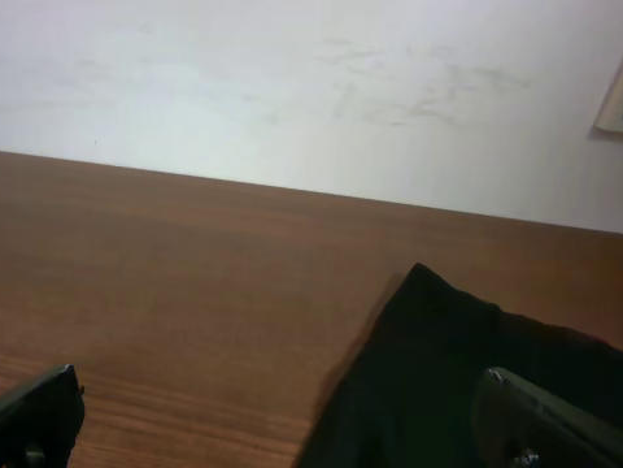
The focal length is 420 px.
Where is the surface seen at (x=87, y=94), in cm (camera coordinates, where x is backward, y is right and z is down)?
(-57.2, -31.9, -19.9)

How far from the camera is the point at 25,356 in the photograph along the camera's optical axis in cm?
29.6

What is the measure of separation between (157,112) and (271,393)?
1.452ft

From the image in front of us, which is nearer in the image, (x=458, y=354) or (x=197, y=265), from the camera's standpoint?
(x=458, y=354)

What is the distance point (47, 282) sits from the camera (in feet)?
1.220

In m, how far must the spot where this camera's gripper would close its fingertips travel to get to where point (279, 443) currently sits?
0.202

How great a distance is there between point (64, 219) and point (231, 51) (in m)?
0.297

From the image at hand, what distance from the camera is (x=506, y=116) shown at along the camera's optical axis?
56.5cm

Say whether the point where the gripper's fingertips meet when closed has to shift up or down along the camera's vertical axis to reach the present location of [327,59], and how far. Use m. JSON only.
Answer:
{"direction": "up", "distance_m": 0.258}

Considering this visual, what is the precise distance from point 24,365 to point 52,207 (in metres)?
0.263

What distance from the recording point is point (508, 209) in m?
0.627

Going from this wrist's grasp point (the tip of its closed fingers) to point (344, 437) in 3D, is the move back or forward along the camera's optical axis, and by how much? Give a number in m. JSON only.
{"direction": "forward", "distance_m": 0.167}

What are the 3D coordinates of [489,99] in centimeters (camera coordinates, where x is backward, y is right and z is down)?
(-55.6, 22.7, -17.2)

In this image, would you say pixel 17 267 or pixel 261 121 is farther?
pixel 261 121

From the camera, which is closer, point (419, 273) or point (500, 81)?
point (419, 273)

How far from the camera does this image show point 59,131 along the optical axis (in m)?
0.599

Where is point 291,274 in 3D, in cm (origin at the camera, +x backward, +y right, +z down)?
(-43.5, -2.2, 4.2)

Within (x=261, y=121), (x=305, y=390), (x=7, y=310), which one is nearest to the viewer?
(x=305, y=390)

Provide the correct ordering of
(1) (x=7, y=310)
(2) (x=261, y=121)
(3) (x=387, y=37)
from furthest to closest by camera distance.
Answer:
(2) (x=261, y=121)
(3) (x=387, y=37)
(1) (x=7, y=310)

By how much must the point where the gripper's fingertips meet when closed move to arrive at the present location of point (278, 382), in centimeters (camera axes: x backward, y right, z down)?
(-21.8, -1.7, 7.6)

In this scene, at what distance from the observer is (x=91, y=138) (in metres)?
0.602

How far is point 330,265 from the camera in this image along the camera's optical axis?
460 millimetres

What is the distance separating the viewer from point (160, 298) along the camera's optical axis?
1.234 feet

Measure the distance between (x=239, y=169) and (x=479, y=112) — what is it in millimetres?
335

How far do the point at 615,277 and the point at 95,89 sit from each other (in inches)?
27.96

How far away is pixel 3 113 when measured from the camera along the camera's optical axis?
588mm

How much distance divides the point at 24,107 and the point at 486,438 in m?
0.711
